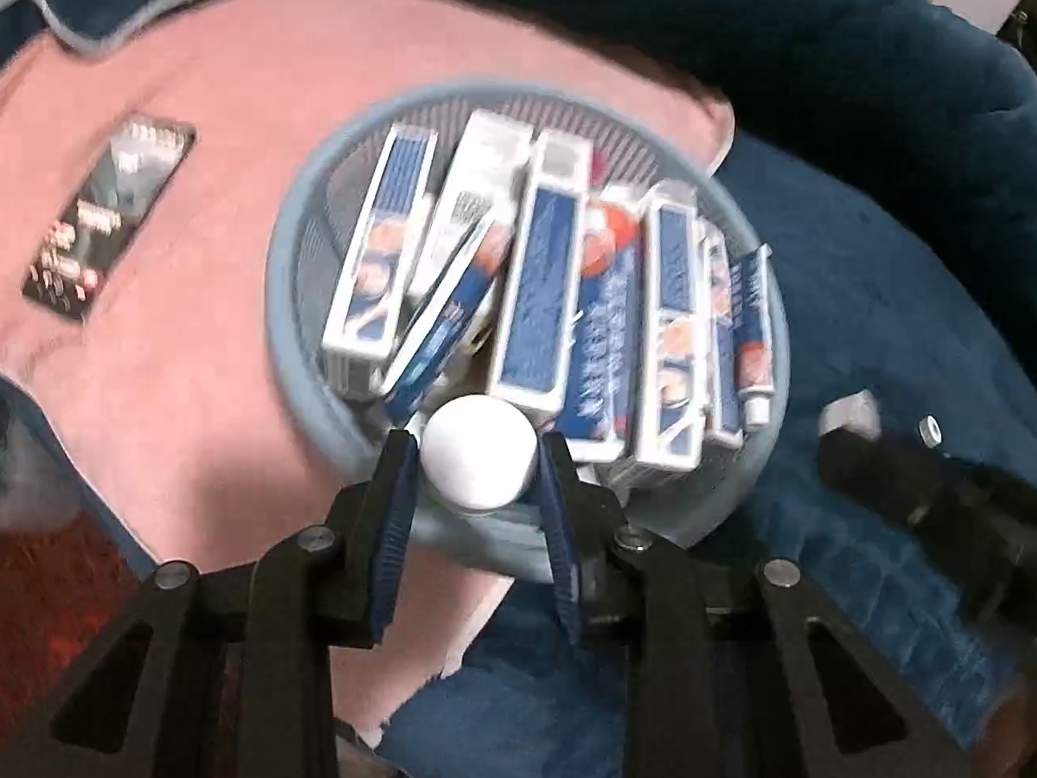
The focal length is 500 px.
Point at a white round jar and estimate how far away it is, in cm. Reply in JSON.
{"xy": [480, 451], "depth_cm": 11.1}
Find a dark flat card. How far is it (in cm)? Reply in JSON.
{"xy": [107, 216], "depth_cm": 24.1}
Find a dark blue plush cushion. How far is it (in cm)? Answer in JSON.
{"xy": [885, 285], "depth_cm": 38.3}
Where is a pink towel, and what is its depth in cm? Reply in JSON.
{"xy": [179, 365], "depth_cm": 22.2}
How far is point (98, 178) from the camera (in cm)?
24.7
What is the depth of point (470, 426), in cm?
11.5
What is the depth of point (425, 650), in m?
0.191
